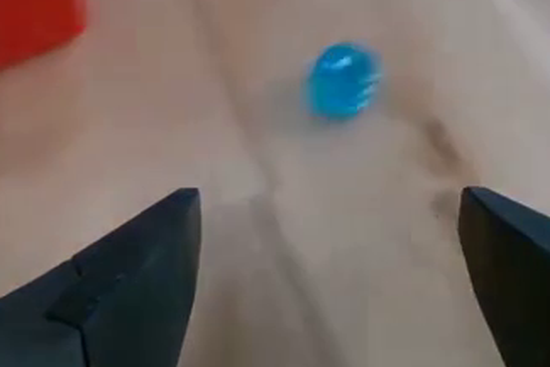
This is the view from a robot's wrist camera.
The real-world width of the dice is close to 20 mm.
